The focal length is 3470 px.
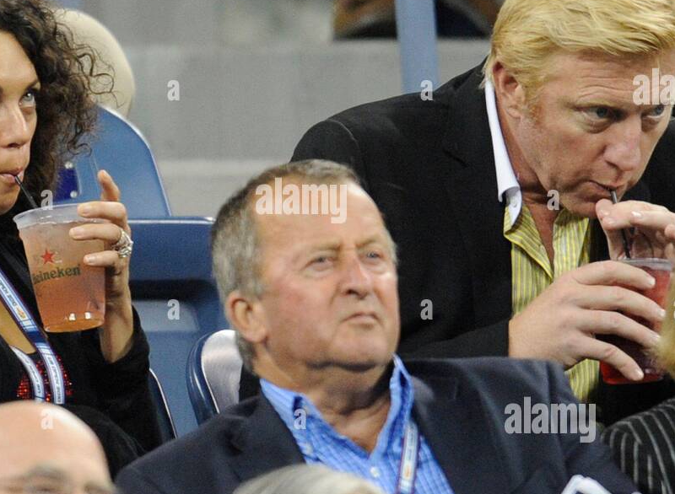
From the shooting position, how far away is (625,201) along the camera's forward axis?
5047mm

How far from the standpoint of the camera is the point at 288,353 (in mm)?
4203

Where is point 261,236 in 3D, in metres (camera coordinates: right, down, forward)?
(-0.09, -0.01, 4.25)

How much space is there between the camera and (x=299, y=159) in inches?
207

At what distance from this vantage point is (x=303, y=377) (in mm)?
4211

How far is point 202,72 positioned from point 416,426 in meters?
4.09

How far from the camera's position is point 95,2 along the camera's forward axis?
8774 millimetres

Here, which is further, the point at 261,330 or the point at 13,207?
the point at 13,207

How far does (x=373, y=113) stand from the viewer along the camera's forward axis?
5.42m

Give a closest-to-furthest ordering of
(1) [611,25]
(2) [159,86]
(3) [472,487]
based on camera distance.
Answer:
(3) [472,487] → (1) [611,25] → (2) [159,86]

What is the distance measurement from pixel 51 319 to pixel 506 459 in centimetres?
88

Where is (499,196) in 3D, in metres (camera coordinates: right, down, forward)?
(0.24, -0.08, 5.21)

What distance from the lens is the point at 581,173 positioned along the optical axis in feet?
16.7

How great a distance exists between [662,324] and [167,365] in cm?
143

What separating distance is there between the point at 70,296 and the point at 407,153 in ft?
2.43

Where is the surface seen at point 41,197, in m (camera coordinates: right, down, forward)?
(-0.46, -0.08, 5.46)

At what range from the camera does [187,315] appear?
5.90 metres

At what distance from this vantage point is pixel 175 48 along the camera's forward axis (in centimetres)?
840

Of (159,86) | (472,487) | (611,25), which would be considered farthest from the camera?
(159,86)

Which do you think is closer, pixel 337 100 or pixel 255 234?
pixel 255 234

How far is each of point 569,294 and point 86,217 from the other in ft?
2.19

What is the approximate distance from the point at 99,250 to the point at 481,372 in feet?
2.22

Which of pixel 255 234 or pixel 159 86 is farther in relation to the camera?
pixel 159 86
